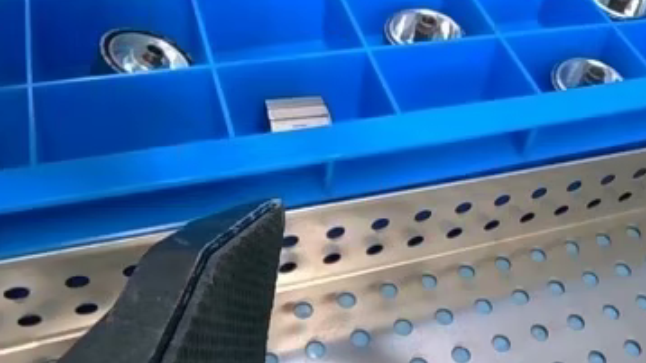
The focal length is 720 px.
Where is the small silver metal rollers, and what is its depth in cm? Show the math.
Location: (424, 26)
Opposite edges: (385, 27), (459, 27)
Size in the image = 459 - 385 = 74 px
Actual size ≈ 3.1 cm
Distance from the camera = focal length · actual size / size in the image = 720 · 3.1 / 74 = 30.2 cm
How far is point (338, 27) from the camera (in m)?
0.293
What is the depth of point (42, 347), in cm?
20.5
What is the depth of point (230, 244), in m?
0.082
